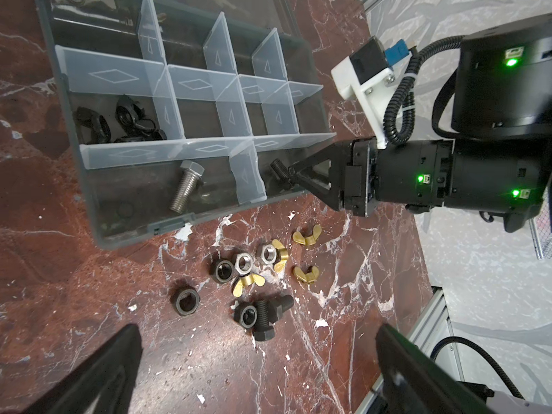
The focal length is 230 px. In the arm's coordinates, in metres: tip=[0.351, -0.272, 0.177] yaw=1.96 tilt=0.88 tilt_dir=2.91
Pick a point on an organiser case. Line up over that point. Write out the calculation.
Organiser case: at (125, 208)
Going straight down, the gripper lands at: (159, 294)
Error right in the image ≈ -0.039 m
Error up in the image ≈ 0.074 m
Image right, in the arm's axes = (cos(yaw), sin(yaw)) = (cos(1.96), sin(1.96)) = (-0.379, 0.925)
Image up, in the arm's axes = (-sin(yaw), cos(yaw)) = (-0.925, -0.379)
Move = error right × image right + error up × image up = -0.039 × (-0.379, 0.925) + 0.074 × (-0.925, -0.379) = (-0.054, -0.064) m
Target = tip + move = (0.351, -0.272) + (-0.054, -0.064) = (0.297, -0.336) m
Length of the move = √((-0.054)² + (-0.064)²) = 0.084 m
Lined up before moving (within 0.02 m)? 0.084 ≥ 0.02, so no
